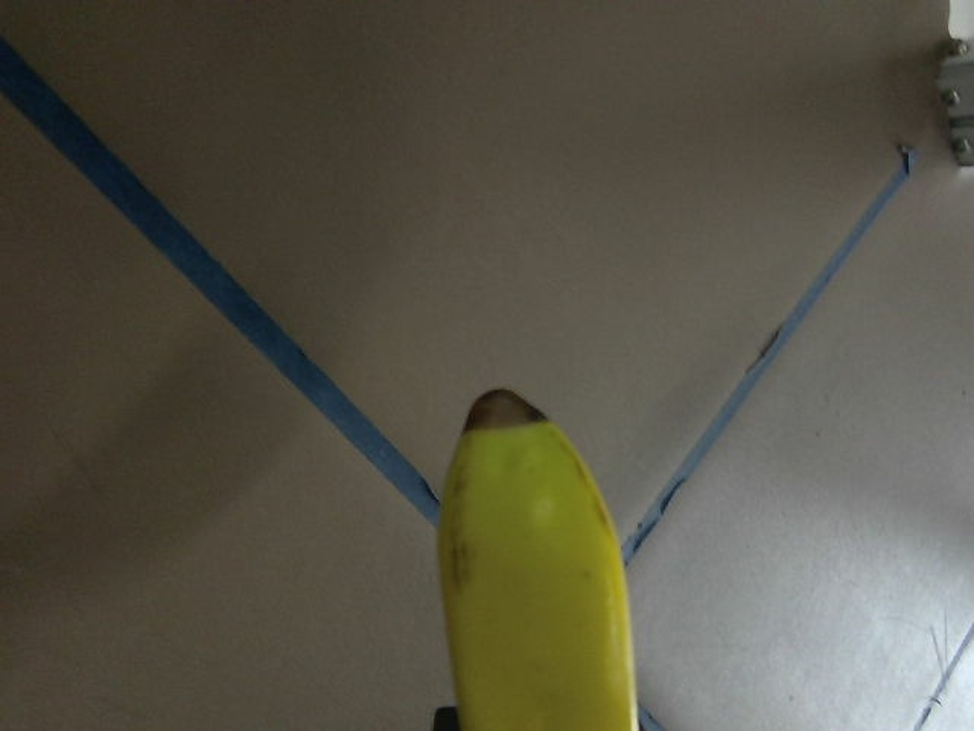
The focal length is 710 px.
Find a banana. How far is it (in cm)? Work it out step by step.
Position in the image: (533, 577)
Opposite edges: (440, 572), (619, 554)
Span in the image = sqrt((619 - 440)^2 + (572 - 554)^2) = 180 px
Physical span: about 2.6 cm
Distance from the camera = focal length * physical span / span in the image = 710 * 2.6 / 180 = 10.3 cm
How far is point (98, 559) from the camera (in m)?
0.193
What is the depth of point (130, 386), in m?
0.197
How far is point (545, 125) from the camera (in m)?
0.252
